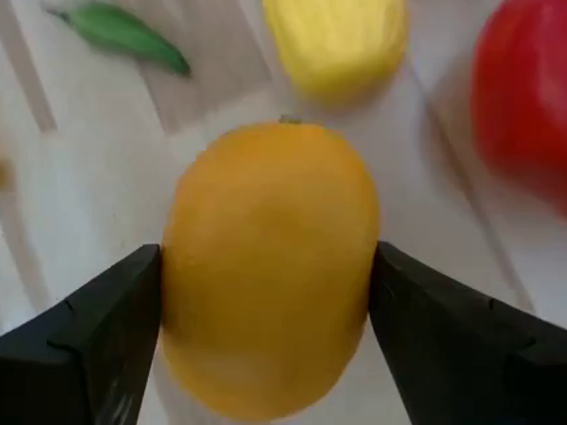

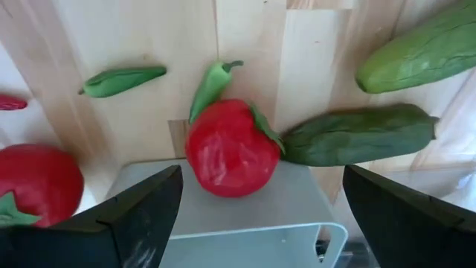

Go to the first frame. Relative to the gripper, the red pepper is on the right.
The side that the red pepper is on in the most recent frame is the left.
